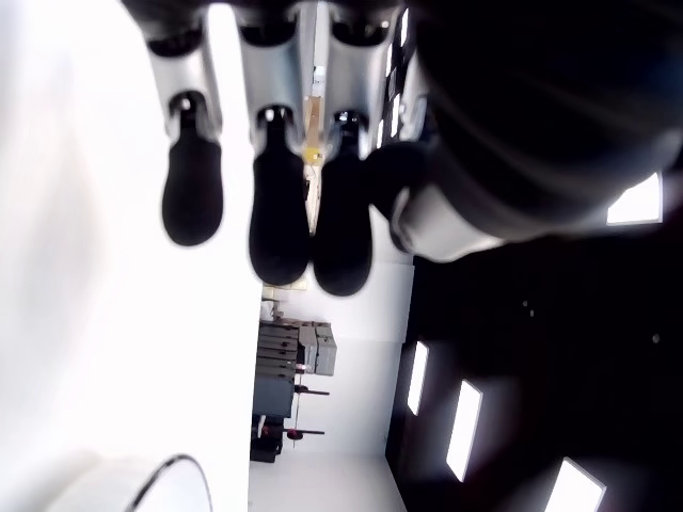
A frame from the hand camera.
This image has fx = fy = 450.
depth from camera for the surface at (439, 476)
11.5 feet

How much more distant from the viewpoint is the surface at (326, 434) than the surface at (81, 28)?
13.5 feet

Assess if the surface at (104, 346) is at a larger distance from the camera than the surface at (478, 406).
no

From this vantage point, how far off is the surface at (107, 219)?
0.4 feet

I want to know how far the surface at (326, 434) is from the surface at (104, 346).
14.5 feet

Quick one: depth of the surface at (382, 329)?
14.3 feet

